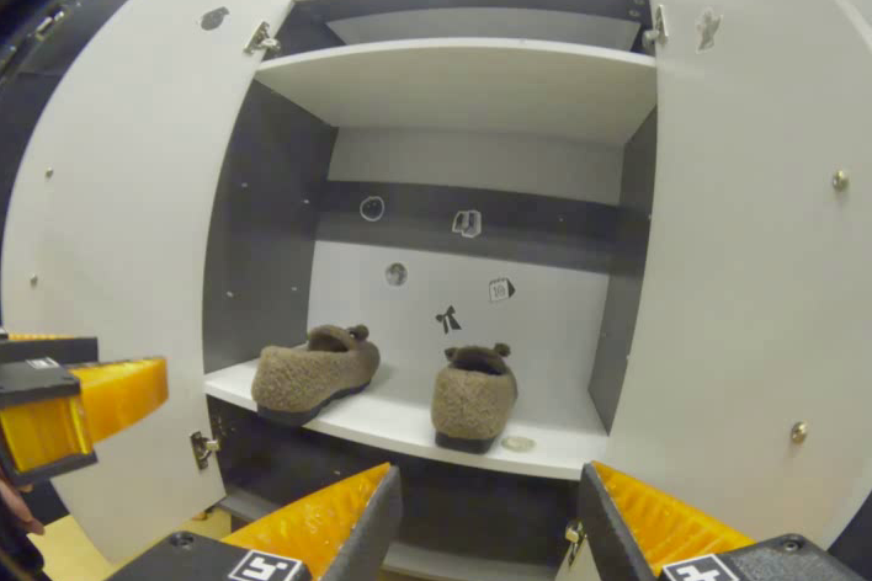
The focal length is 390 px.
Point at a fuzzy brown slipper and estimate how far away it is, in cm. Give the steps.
Position in the image: (473, 388)
Edge pixels: (435, 389), (514, 402)
Span in the image = sqrt((514 - 435)^2 + (402 - 389)^2) = 80 px
Real span ≈ 7.3 cm
Depth = focal length * real span / span in the image = 390 * 7.3 / 80 = 35.6 cm
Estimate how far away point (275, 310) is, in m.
0.547
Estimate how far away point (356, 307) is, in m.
0.652
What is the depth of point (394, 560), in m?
0.371
